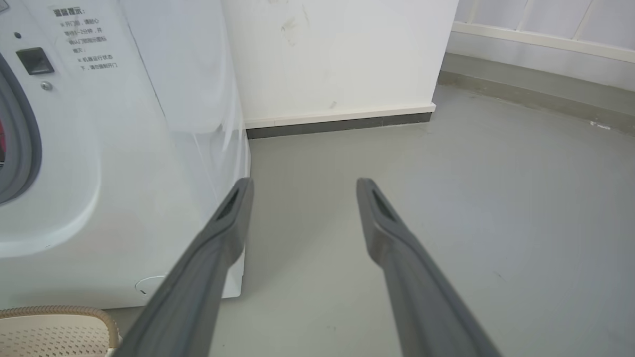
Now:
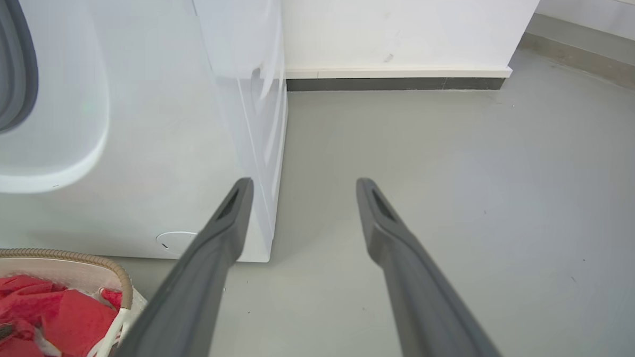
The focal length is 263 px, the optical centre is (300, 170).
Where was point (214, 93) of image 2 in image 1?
[180, 162]
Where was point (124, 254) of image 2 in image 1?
[104, 306]
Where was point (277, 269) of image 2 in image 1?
[250, 302]
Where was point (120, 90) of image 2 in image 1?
[109, 166]
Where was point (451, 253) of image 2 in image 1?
hidden
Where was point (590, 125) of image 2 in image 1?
[505, 143]
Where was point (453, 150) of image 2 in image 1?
[394, 177]
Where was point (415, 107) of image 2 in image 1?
[361, 143]
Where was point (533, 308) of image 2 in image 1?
[470, 303]
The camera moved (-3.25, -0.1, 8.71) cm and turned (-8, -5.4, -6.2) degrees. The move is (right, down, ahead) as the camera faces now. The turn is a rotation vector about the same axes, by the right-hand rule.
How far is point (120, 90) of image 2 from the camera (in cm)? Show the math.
Same point in image 1: (109, 166)
Lens distortion: small
Corrected for the turn = (109, 166) rotated by (8, 5.4, 6.2) degrees = (145, 112)
Parallax in x = 145 − 120 = 25 px
Pixels from centre = 145 − 300 = -155 px
Depth = (focal length × move right − pixels from centre × move ahead) ÷ parallax = (263 × (-3.25) − (-155) × 8.71) ÷ 25 = (-854.75 − (-1350.05)) ÷ 25 = 495.3 ÷ 25 = 19.8 cm
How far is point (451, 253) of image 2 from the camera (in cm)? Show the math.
Same point in image 1: hidden, so can't triangulate
Depth by eye ≈ 48.4 cm
